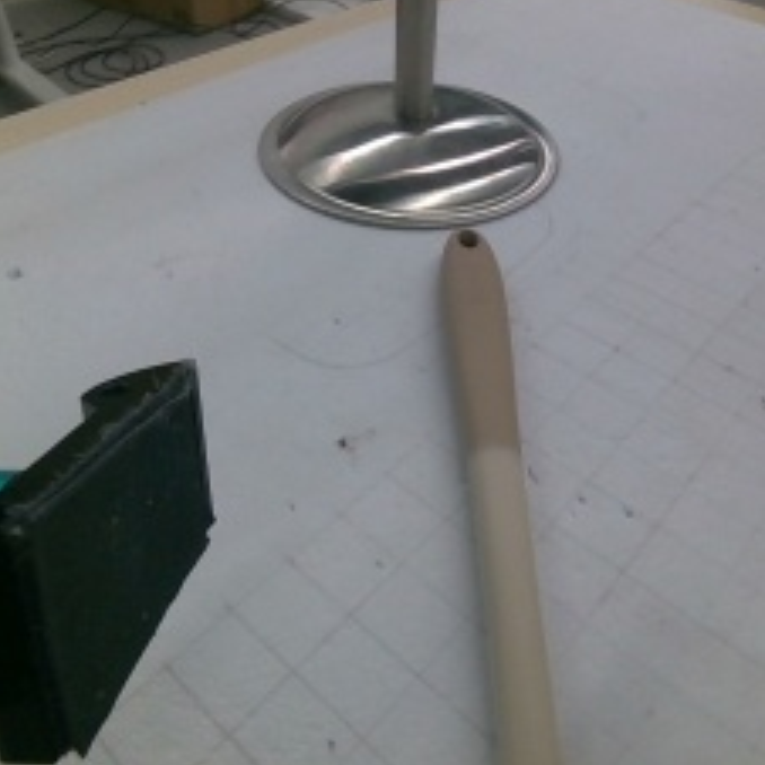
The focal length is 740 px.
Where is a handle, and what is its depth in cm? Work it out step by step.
Location: (492, 465)
Edges: (467, 504), (524, 497)
Size in pixels = sqrt((524 - 467)**2 + (504 - 497)**2) = 57 px
Physical size ~ 1.6 cm
Distance = focal length * physical size / size in pixels = 740 * 1.6 / 57 = 20.8 cm
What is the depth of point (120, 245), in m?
0.300
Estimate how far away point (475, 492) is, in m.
0.206
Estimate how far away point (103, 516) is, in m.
0.073
